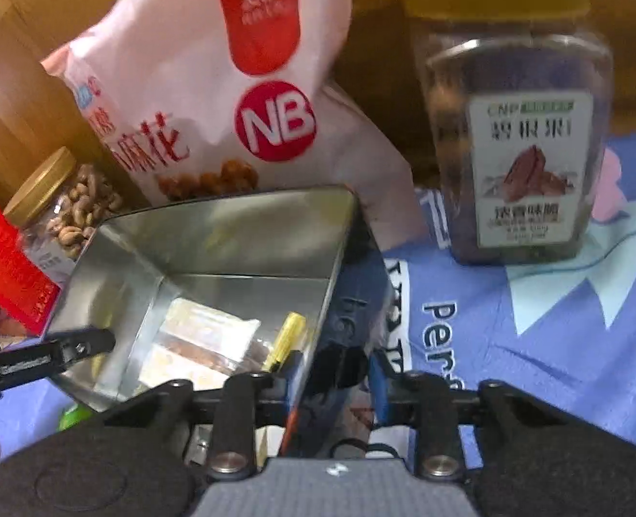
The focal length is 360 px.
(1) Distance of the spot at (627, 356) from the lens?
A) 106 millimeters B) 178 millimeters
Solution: A
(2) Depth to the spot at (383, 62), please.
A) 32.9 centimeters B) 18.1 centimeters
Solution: B
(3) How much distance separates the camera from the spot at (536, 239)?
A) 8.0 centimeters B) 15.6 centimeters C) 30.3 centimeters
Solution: B
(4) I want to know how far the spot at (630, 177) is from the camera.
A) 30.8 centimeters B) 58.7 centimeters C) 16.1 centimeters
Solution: C
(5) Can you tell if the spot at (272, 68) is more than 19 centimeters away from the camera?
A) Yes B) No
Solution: B
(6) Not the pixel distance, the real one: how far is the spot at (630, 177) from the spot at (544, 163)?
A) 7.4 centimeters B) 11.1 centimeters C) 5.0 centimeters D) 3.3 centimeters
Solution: B
